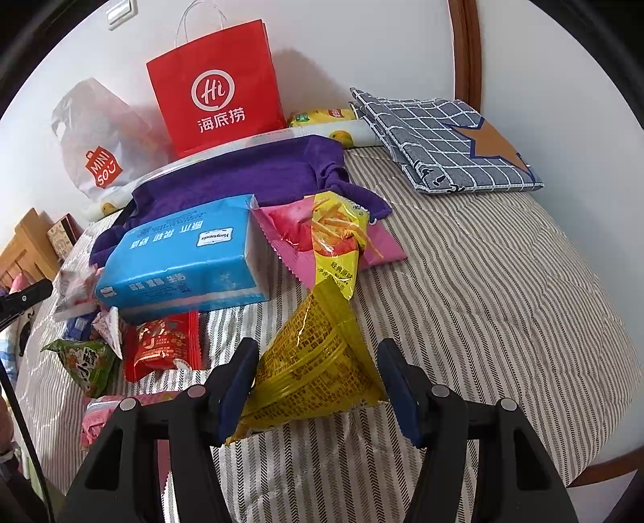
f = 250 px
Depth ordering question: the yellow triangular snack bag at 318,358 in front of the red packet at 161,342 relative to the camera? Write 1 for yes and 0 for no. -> 1
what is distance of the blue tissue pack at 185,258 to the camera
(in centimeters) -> 15.4 centimeters
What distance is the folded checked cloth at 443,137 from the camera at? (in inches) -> 12.7 inches
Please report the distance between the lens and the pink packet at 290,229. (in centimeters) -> 16.8 centimeters
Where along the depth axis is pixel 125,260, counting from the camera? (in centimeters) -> 16.3 centimeters
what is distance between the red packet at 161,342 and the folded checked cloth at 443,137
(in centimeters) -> 46.1 centimeters
